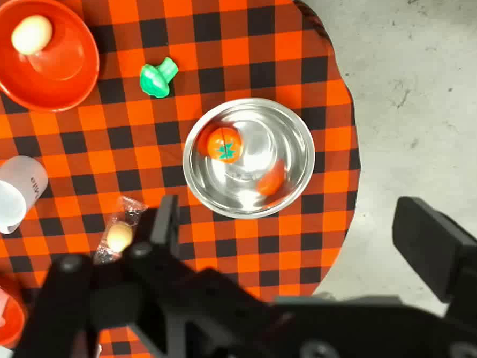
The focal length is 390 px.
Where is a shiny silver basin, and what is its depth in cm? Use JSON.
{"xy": [261, 143], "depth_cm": 65.8}
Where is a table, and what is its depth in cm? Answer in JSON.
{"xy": [243, 255], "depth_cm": 76.1}
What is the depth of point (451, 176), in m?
1.529
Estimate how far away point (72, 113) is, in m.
0.646
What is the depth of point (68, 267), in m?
0.104
